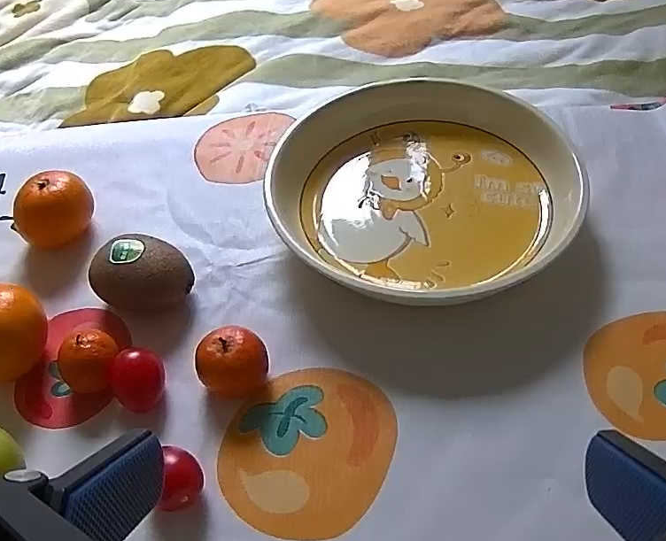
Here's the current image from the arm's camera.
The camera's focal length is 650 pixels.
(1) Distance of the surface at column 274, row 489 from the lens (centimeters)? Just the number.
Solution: 31.2
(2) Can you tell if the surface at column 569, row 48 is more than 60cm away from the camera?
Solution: yes
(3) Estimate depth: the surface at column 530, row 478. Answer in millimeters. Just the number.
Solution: 302
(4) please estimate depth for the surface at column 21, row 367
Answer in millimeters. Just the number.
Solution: 350
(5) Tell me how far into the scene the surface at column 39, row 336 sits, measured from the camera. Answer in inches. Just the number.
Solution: 14.1
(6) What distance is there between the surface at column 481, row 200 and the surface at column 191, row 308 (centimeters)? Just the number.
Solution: 19.3
